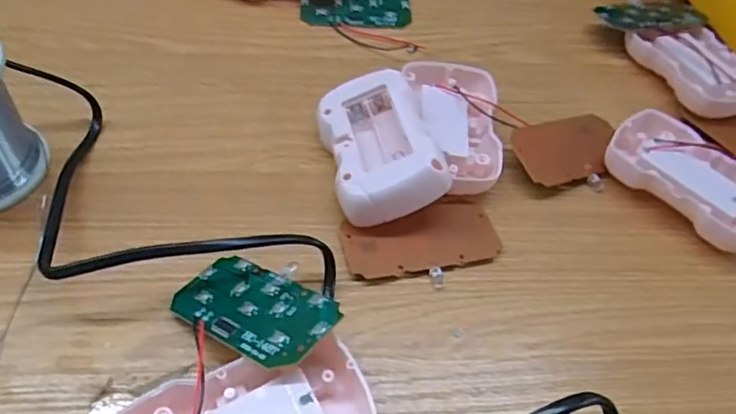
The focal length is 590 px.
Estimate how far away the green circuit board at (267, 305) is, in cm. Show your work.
Endpoints: (190, 280), (316, 342)
Real size: about 5.7 cm
Size in the image = sqrt((316 - 190)^2 + (342 - 280)^2) = 140 px
Distance = focal length * real size / size in the image = 590 * 5.7 / 140 = 24.0 cm
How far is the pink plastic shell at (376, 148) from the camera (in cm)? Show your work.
Endpoints: (349, 80), (407, 215)
Real size: about 7.3 cm
Size in the image = sqrt((407 - 349)^2 + (215 - 80)^2) = 147 px
Distance = focal length * real size / size in the image = 590 * 7.3 / 147 = 29.3 cm
